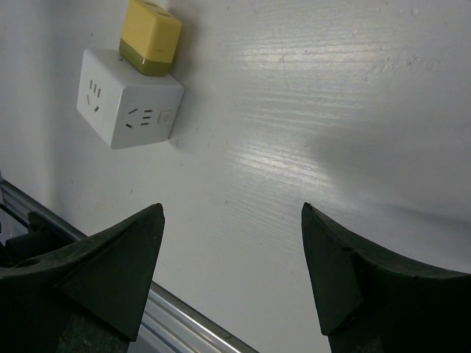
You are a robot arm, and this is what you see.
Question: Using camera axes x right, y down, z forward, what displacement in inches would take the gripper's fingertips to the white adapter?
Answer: (-3.1, -2.8, 2.7)

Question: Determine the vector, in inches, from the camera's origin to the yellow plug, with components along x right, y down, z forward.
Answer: (-2.6, -4.1, 8.2)

